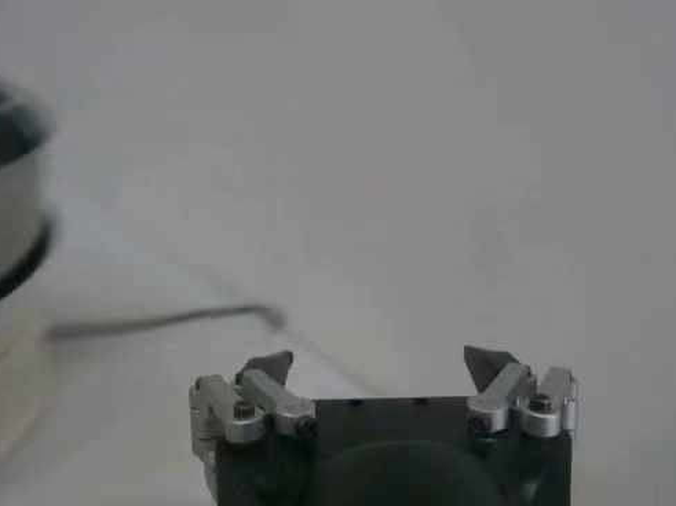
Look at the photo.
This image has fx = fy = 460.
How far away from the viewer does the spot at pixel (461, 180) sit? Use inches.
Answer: About 16.6 in.
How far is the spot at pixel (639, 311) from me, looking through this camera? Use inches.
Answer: About 15.0 in.
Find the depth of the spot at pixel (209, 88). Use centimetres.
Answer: About 52.2 cm.
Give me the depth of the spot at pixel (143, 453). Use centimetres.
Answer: About 37.1 cm.
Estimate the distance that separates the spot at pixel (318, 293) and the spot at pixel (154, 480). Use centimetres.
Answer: About 25.4 cm.
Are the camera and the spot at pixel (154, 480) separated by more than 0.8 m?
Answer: Nope.
